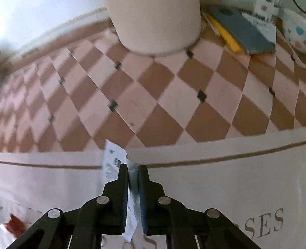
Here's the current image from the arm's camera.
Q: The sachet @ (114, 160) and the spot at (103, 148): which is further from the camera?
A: the spot at (103, 148)
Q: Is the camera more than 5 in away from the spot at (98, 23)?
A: yep
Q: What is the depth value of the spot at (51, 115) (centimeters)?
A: 21.8 cm
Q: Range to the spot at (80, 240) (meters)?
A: 0.042 m
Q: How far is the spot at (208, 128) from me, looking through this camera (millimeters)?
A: 175 mm
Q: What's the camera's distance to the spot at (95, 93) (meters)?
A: 0.220 m
